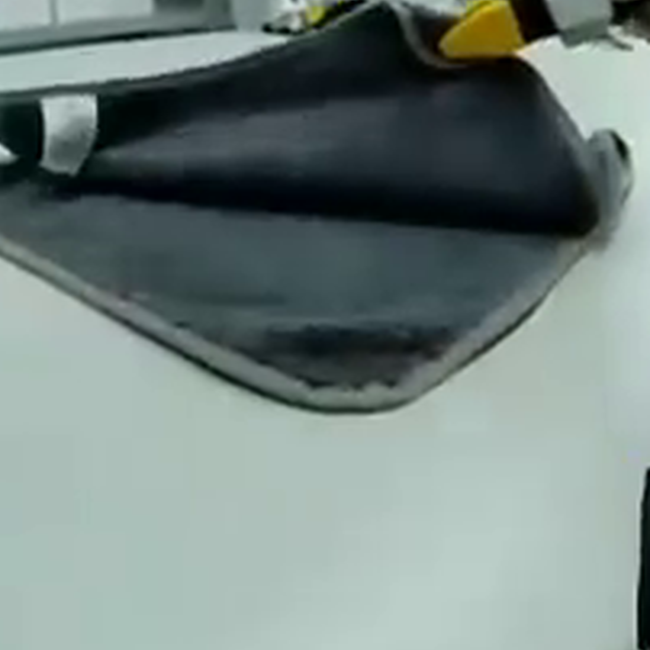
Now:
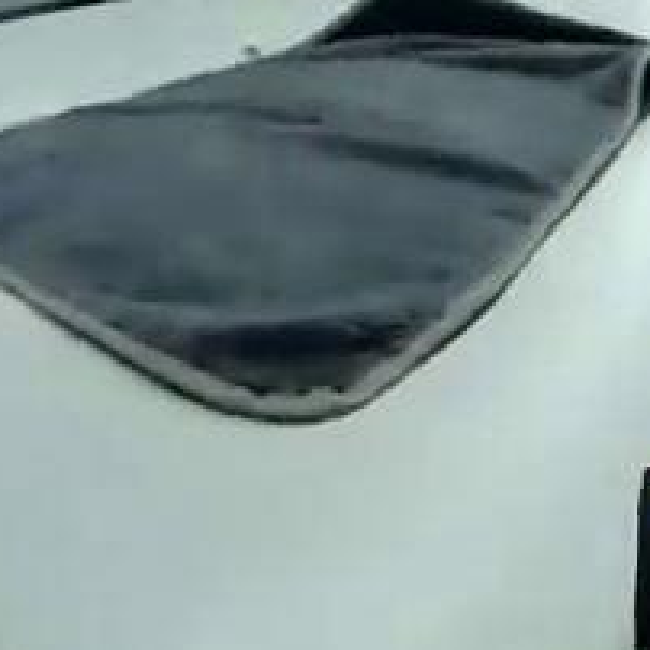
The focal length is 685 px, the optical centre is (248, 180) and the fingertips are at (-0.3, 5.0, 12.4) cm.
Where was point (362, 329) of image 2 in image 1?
[410, 334]
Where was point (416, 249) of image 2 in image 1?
[455, 264]
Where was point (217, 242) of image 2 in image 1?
[266, 251]
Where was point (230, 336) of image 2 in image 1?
[284, 335]
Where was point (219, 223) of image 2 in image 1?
[268, 234]
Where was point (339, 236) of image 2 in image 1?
[381, 250]
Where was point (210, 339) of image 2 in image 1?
[266, 337]
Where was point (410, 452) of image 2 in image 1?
[436, 458]
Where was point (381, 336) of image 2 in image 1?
[426, 340]
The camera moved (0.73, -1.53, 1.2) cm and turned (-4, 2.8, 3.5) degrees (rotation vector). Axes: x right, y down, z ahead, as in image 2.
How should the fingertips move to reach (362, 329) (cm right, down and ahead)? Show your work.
Match in image 1: (410, 334)
Lens distortion: small
Corrected for the turn = (410, 334) rotated by (4, -2.8, -3.5) degrees = (381, 274)
Shift in y = 274 - 329 = -55 px
Pixels from centre = 274 - 180 = 94 px
Depth = (focal length * move down - pixels from centre * move ahead) / shift = (685 * (-1.53) - 94 * 1.2) / (-55) = (-1048.05 - 112.8) / (-55) = -1160.85 / (-55) = 21.1 cm
Right of the camera = (x - centre x) * depth / focal length = (362 - 248) * 21.1 / 685 = 3.5 cm
Down from the camera = (y - centre y) * depth / focal length = (329 - 180) * 21.1 / 685 = 4.6 cm
From the fingertips = (right, down, depth) - fingertips = (3.5, 4.6, 21.1) - (-0.3, 5.0, 12.4) = (3.8, -0.4, 8.7) cm
Between the fingers? no
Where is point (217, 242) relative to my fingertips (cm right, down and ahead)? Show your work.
Match in image 1: (266, 251)
Lens distortion: small
Corrected for the turn = (266, 251) rotated by (4, -2.8, -3.5) degrees = (235, 203)
Shift in y = 203 - 242 = -39 px
Pixels from centre = 203 - 180 = 23 px
Depth = (focal length * move down - pixels from centre * move ahead) / shift = (685 * (-1.53) - 23 * 1.2) / (-39) = (-1048.05 - 27.6) / (-39) = -1075.65 / (-39) = 27.6 cm
Right of the camera = (x - centre x) * depth / focal length = (217 - 248) * 27.6 / 685 = -1.2 cm
Down from the camera = (y - centre y) * depth / focal length = (242 - 180) * 27.6 / 685 = 2.5 cm
From the fingertips = (right, down, depth) - fingertips = (-1.2, 2.5, 27.6) - (-0.3, 5.0, 12.4) = (-0.9, -2.5, 15.2) cm
Between the fingers? no
